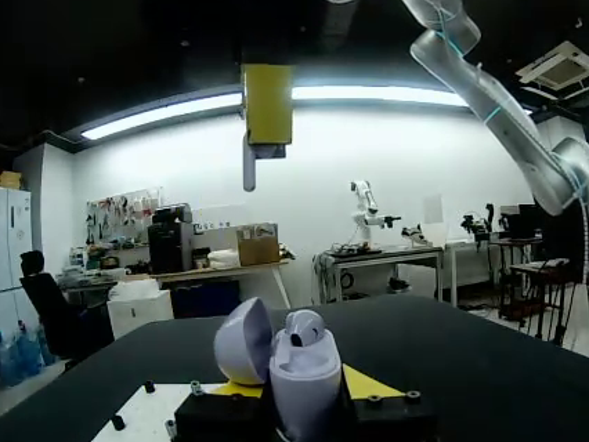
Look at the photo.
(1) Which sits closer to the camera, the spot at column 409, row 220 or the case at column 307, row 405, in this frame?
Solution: the case at column 307, row 405
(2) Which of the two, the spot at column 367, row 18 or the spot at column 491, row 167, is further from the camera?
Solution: the spot at column 491, row 167
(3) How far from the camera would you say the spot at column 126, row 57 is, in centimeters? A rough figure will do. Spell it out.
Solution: two hundred forty-seven centimetres
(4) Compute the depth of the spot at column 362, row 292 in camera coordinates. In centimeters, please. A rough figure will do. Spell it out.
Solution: two hundred ninety-five centimetres
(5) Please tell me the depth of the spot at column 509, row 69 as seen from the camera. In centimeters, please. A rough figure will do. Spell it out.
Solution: two hundred sixty-two centimetres
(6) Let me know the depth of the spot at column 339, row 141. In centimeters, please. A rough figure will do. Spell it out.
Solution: three hundred twenty-one centimetres
